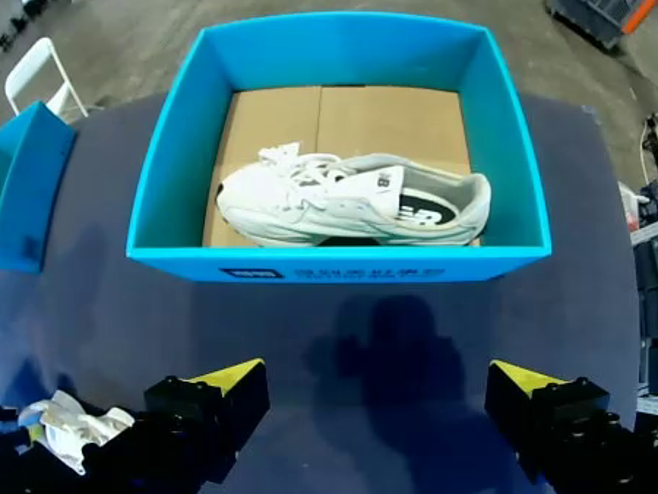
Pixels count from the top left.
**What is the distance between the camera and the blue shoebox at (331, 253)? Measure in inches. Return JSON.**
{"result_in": 9}

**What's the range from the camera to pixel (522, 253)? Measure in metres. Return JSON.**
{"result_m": 0.21}

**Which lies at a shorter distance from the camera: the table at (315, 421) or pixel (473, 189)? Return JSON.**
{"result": "pixel (473, 189)"}

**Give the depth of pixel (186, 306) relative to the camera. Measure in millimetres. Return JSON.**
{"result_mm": 364}

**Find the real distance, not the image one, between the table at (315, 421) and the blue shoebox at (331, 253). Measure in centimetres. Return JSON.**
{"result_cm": 22}

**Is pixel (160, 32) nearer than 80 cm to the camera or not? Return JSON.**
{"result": false}

